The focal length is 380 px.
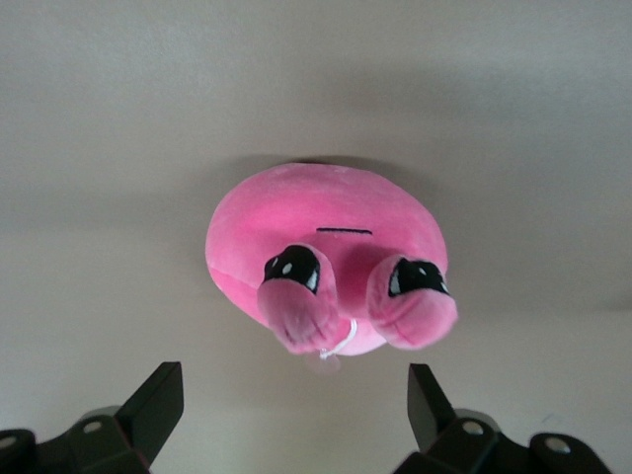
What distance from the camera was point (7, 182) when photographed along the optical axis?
1.140ft

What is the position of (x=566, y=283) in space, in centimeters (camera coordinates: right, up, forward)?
(27.3, -4.7, 42.0)

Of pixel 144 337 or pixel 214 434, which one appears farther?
pixel 214 434

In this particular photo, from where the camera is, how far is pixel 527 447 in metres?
0.103

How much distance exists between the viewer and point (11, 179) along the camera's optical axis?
346 mm

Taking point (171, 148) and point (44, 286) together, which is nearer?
point (171, 148)

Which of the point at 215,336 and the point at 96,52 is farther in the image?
the point at 215,336

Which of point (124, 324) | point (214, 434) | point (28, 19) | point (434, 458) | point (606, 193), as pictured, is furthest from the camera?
point (214, 434)

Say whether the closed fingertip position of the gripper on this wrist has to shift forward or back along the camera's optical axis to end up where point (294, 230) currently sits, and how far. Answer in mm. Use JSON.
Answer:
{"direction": "forward", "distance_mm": 84}

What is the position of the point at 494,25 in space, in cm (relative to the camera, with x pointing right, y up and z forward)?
(14.4, 17.8, 31.1)

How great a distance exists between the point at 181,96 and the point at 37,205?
6.97 inches

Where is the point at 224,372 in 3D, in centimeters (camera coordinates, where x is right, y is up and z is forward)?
(-11.2, -15.5, 45.0)

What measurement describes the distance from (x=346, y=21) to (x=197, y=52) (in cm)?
12.4

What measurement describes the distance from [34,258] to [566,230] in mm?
542

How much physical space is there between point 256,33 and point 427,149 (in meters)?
0.178

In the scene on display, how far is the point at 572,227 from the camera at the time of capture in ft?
1.287

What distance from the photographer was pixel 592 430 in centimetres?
51.7

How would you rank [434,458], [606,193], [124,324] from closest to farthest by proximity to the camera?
[434,458]
[606,193]
[124,324]

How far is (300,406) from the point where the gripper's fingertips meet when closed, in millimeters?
345

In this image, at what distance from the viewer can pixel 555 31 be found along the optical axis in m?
0.316

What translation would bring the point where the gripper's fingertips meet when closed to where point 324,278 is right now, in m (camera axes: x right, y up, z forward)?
(0.013, 0.042, 0.041)

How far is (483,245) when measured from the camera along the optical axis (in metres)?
0.396

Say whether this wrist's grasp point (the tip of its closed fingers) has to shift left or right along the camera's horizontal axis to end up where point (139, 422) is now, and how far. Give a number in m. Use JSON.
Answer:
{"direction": "left", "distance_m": 0.045}

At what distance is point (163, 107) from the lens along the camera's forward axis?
327mm

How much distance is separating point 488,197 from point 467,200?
0.068ft

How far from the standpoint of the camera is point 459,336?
0.443m

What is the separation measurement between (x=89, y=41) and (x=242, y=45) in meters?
0.122
